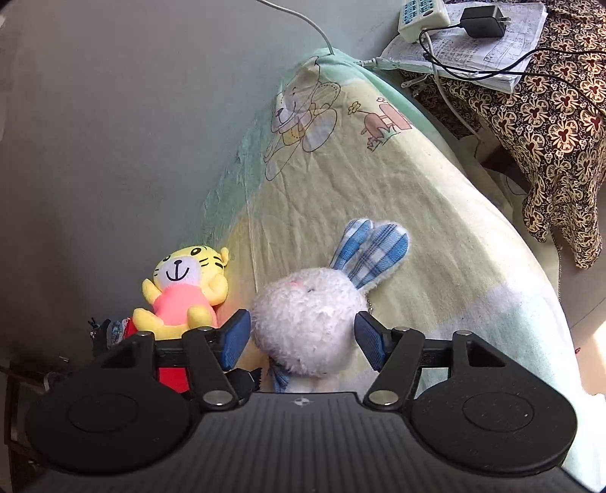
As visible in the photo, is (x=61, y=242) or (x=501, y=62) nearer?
(x=501, y=62)

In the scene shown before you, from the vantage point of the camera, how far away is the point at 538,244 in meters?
0.303

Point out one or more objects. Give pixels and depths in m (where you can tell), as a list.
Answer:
- brown patterned cloth [548,125]
- yellow plush tiger [181,292]: 0.364 m
- yellow bedsheet [398,197]: 0.199 m
- white plush bunny [306,318]
- white phone [420,14]
- red container [168,379]

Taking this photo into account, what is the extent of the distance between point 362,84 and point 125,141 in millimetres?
543

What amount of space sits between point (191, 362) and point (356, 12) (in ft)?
2.066

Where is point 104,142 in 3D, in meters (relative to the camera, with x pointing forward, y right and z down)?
(0.518, -0.473, -0.247)

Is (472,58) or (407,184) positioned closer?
(407,184)

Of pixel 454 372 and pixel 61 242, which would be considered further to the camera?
pixel 61 242

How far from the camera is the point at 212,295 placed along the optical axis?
381 mm

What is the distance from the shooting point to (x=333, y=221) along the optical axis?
254 mm

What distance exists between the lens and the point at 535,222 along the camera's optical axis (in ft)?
0.888

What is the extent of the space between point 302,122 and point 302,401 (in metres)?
0.378

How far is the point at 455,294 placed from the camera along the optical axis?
142 millimetres

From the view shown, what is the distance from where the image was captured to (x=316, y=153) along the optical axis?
1.033 ft

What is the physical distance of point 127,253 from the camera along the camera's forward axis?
0.793 m

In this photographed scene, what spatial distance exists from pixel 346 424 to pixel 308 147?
1.072 feet

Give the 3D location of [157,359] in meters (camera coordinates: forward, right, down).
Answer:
(0.078, -0.048, 0.037)

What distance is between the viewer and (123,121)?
0.496m
